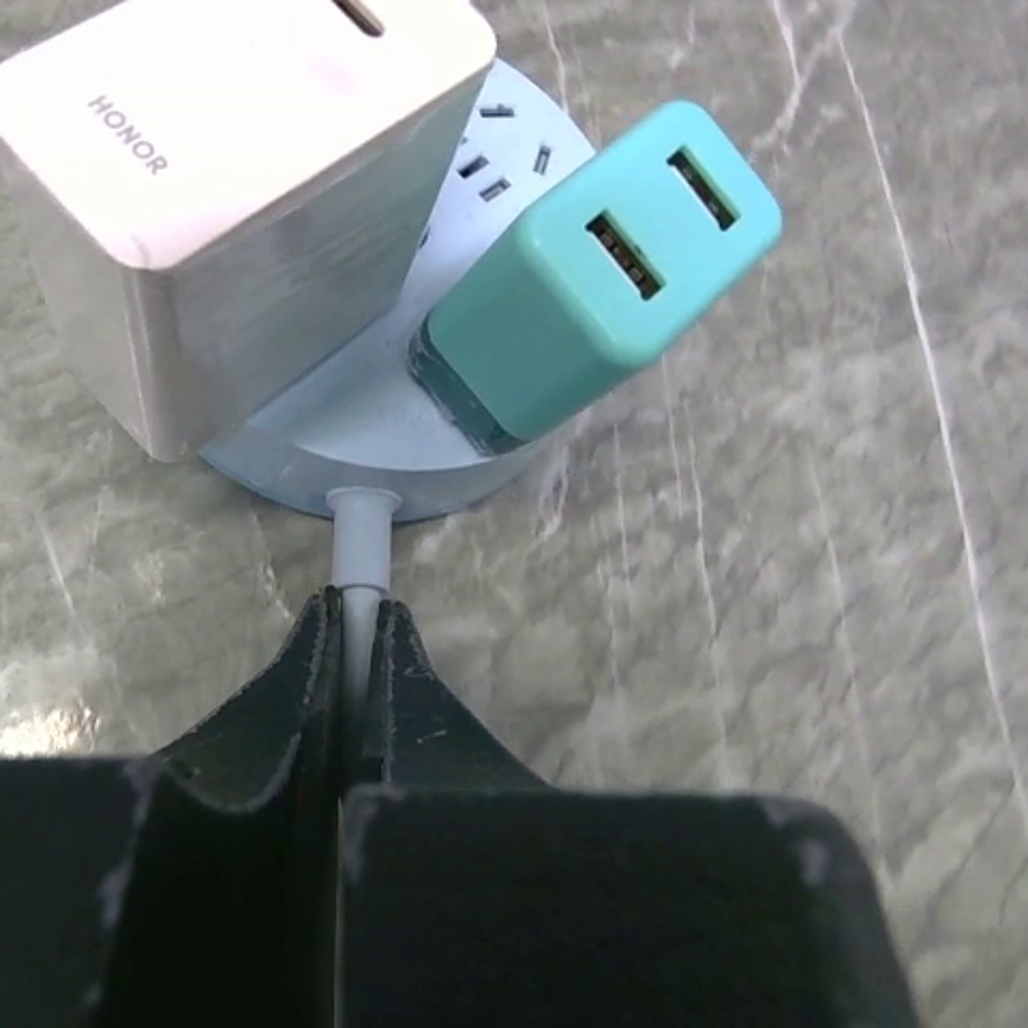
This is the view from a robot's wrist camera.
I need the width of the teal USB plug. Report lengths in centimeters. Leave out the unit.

2.5

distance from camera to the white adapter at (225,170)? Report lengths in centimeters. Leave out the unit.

8.6

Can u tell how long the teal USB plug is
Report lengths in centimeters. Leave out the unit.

5.8

